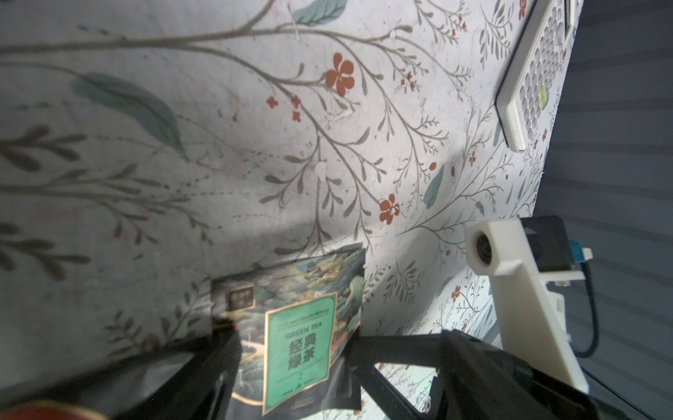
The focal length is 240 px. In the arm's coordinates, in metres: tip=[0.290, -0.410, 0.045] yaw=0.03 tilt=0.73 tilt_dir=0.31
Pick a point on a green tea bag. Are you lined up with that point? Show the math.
Green tea bag: at (299, 348)
Spot straight below the gripper: (300, 308)
Offset right in the picture ≈ -0.002 m
Offset up in the picture ≈ -0.022 m
Picture right, in the arm's axes = (cos(yaw), sin(yaw)) = (cos(0.03), sin(0.03)) = (1.000, 0.030)
Picture up, in the arm's axes = (-sin(yaw), cos(yaw)) = (-0.030, 1.000)
Move = offset right × picture right + offset up × picture up = -0.002 × (1.000, 0.030) + (-0.022) × (-0.030, 1.000) = (-0.001, -0.022) m
Goal = tip + move = (0.290, -0.410) + (-0.001, -0.022) = (0.289, -0.432) m
Length of the move = √((-0.001)² + (-0.022)²) = 0.022 m
Lined up (within 0.02 m)? 0.022 ≥ 0.02, so no
